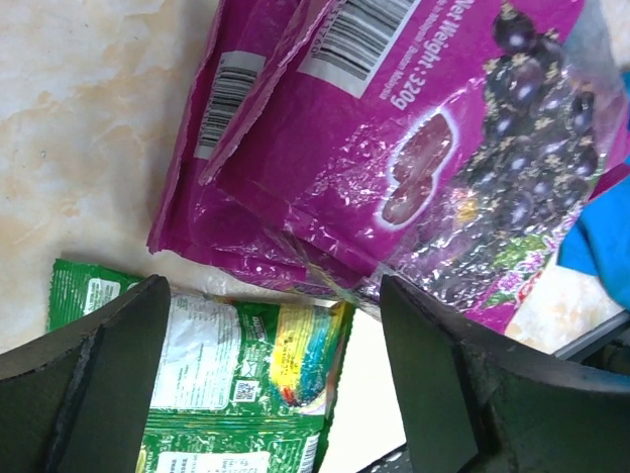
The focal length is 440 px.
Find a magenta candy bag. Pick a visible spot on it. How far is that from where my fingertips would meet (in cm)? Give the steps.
Where the fingertips would meet: at (273, 287), depth: about 14.9 cm
Magenta candy bag: at (422, 144), depth: about 13.3 cm
Ahead = object depth - fingertip depth = 13.3 - 14.9 = -1.6 cm
Right of the fingertips: about 4.5 cm
Down from the fingertips: about -4.6 cm
Distance = sqrt(ahead^2 + right^2 + down^2) = sqrt((-1.6)^2 + 4.5^2 + (-4.6)^2) = 6.6 cm
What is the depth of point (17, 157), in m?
0.20
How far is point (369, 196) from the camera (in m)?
0.14
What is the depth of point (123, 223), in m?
0.22
